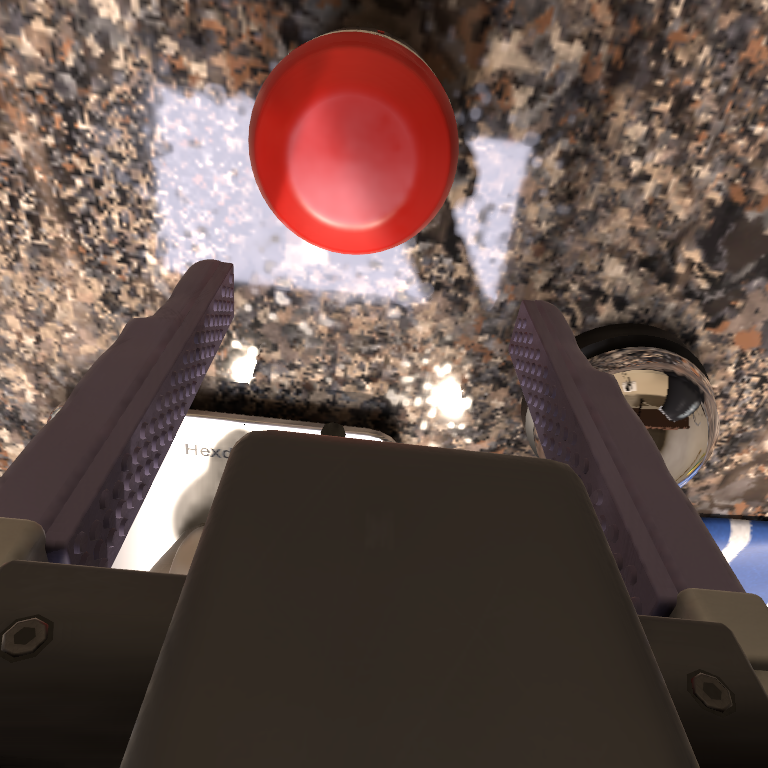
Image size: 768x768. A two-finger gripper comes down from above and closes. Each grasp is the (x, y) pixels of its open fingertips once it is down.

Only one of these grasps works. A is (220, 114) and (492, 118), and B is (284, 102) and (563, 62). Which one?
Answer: A

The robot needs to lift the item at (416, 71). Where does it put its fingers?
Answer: [[225, 101], [480, 170]]

